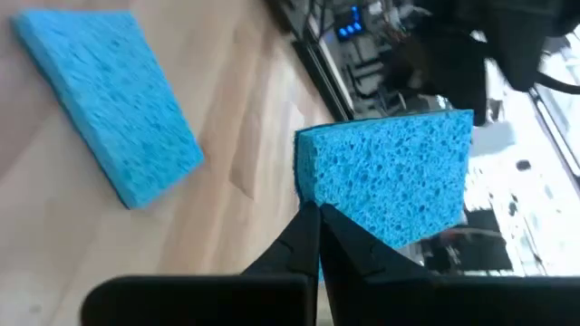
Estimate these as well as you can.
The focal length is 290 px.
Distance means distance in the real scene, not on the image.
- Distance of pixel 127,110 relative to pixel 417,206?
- 0.16 m
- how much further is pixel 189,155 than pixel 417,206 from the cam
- 0.08 m
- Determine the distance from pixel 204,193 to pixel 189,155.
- 0.03 m
